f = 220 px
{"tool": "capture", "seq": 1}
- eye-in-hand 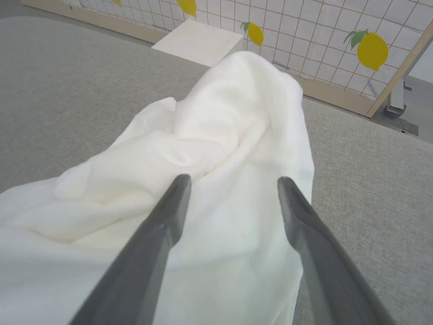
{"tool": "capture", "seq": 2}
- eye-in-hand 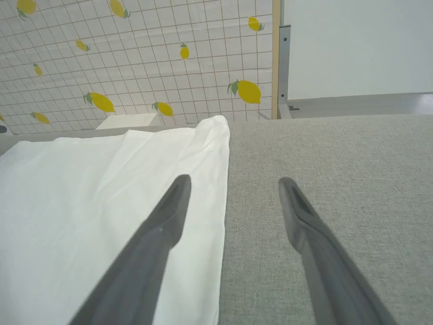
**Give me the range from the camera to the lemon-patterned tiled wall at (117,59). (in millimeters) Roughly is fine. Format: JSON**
{"answer_mm": 752}

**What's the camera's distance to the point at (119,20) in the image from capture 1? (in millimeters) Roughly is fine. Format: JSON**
{"answer_mm": 877}

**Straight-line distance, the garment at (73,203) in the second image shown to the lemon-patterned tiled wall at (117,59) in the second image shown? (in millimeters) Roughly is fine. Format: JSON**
{"answer_mm": 684}

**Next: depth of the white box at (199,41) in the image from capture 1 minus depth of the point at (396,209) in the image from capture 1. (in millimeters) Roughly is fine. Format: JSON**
{"answer_mm": 534}

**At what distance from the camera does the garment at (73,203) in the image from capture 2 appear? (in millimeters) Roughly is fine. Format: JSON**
{"answer_mm": 223}

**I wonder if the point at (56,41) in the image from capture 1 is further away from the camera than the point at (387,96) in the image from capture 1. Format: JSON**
{"answer": false}

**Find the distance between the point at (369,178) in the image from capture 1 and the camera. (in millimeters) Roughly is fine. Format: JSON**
{"answer_mm": 170}

